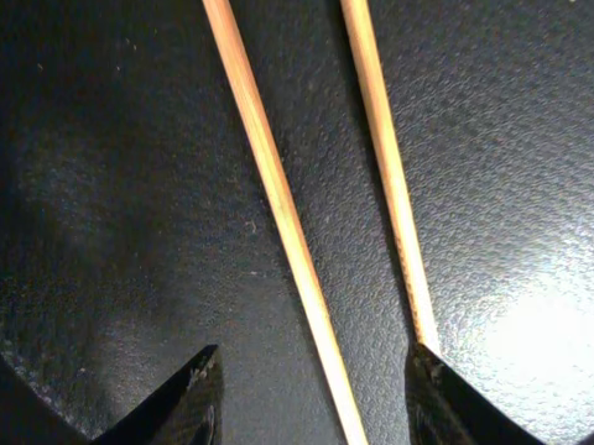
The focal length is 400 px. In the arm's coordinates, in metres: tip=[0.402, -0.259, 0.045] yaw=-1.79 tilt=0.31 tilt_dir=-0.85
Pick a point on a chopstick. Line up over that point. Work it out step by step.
Chopstick: pixel (224, 24)
Spot straight below the gripper: (289, 290)
Gap right in the image ≈ -0.019 m
Gap up in the image ≈ 0.086 m
Image right, in the arm's axes = (cos(yaw), sin(yaw)) = (cos(-1.79), sin(-1.79)) = (-0.217, -0.976)
Image up, in the arm's axes = (-sin(yaw), cos(yaw)) = (0.976, -0.217)
Move = gap right × image right + gap up × image up = -0.019 × (-0.217, -0.976) + 0.086 × (0.976, -0.217) = (0.088, 0.000) m
Goal = tip + move = (0.402, -0.259) + (0.088, 0.000) = (0.490, -0.259) m
Distance to move = √(0.088² + 0.000²) = 0.088 m
Lined up to begin with (within 0.02 m)? 0.088 ≥ 0.02, so no
